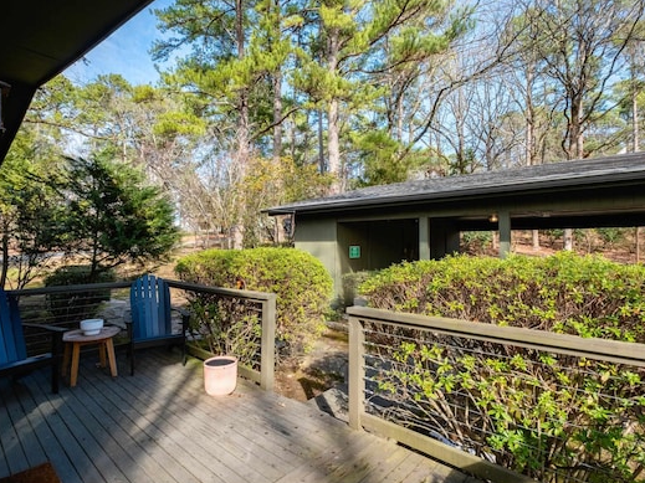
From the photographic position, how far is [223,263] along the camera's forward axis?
434cm

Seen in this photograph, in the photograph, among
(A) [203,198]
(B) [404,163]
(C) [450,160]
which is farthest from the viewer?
(C) [450,160]

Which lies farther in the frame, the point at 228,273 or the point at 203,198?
the point at 203,198

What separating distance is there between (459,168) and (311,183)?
8.98 meters

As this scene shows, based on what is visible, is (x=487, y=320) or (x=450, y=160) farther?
(x=450, y=160)

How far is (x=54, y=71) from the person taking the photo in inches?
117

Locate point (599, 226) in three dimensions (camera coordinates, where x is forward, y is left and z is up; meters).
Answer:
(9.32, -7.29, 0.39)

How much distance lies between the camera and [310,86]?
35.7 ft

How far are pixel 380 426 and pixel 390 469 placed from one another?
0.38 m

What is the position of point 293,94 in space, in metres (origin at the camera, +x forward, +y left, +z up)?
(14.57, 1.16, 5.98)

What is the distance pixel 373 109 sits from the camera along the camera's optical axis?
15.4 m

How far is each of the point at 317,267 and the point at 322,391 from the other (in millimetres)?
1448

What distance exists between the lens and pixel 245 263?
413 cm

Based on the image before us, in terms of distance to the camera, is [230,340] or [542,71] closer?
[230,340]

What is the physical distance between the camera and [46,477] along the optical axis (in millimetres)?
2066

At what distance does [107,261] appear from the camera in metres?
6.59

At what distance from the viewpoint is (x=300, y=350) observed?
4530 millimetres

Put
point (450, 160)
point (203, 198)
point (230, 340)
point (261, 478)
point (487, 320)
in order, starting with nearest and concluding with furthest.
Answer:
point (261, 478) < point (487, 320) < point (230, 340) < point (203, 198) < point (450, 160)

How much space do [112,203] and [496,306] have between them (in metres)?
6.59

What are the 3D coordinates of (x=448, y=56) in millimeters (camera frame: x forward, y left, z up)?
(13865, -4879, 7192)

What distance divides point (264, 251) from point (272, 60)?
843 cm

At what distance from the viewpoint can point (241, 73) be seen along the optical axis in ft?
35.1

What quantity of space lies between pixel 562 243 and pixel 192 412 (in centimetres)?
2033
